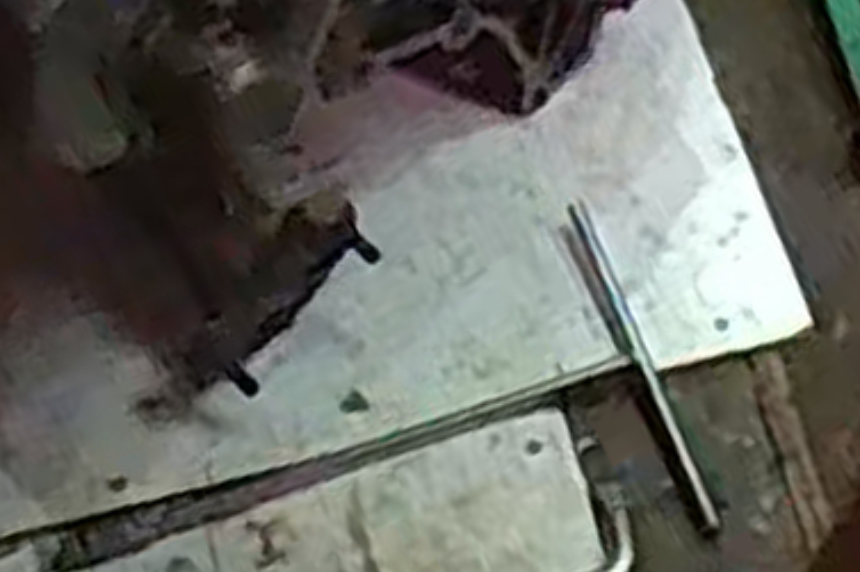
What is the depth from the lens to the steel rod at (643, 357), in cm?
90.4
